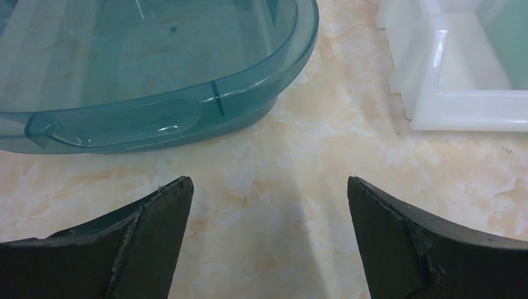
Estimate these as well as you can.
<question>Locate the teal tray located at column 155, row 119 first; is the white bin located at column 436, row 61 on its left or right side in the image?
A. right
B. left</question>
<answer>A</answer>
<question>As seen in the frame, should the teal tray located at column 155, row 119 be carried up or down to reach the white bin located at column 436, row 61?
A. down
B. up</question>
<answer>B</answer>
